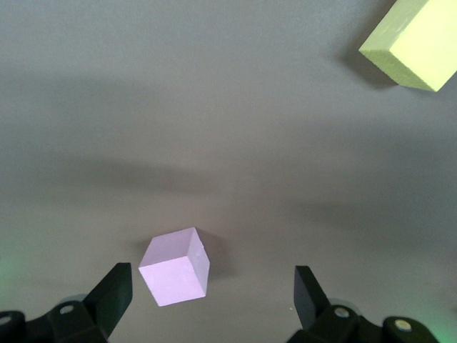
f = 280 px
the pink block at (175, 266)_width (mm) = 85
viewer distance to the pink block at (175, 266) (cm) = 30
